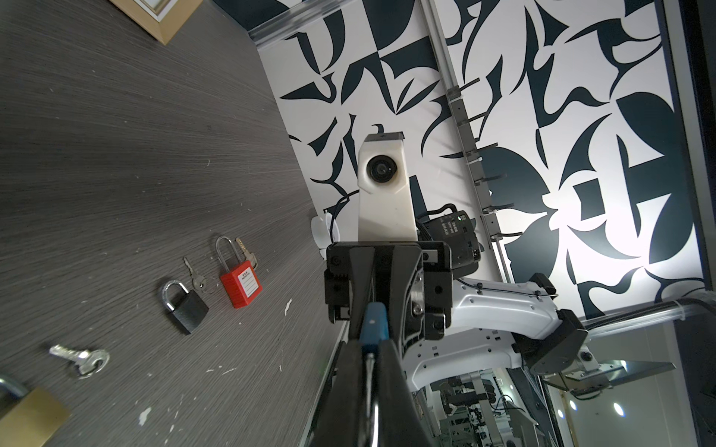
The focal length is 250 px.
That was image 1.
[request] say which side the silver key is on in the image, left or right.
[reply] left
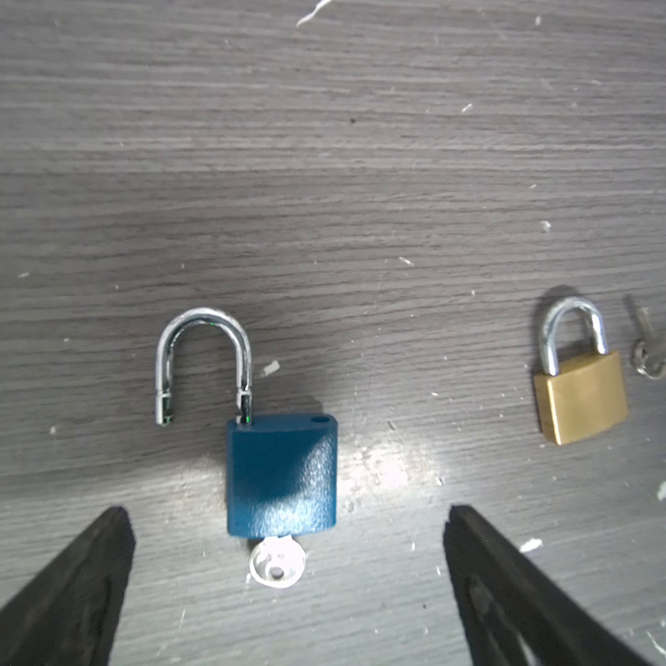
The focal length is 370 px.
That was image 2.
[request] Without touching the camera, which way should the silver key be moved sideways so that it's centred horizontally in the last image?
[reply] left
